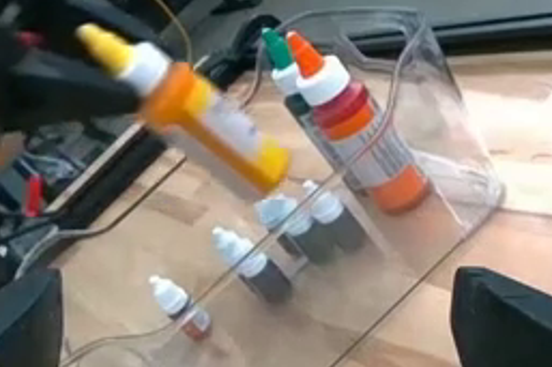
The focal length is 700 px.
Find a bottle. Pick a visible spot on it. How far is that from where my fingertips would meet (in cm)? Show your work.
Where the fingertips would meet: at (276, 306), depth ≈ 10.9 cm
Bottle: at (190, 114), depth ≈ 32.5 cm
Ahead = object depth − fingertip depth = 32.5 − 10.9 = 21.6 cm
Right of the fingertips ≈ -1.9 cm
Down from the fingertips ≈ -5.2 cm
Total distance = √(ahead² + right² + down²) = √(21.6² + (-1.9)² + (-5.2)²) = 22.3 cm
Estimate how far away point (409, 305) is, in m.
0.351
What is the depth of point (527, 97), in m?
0.416
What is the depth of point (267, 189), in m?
0.352
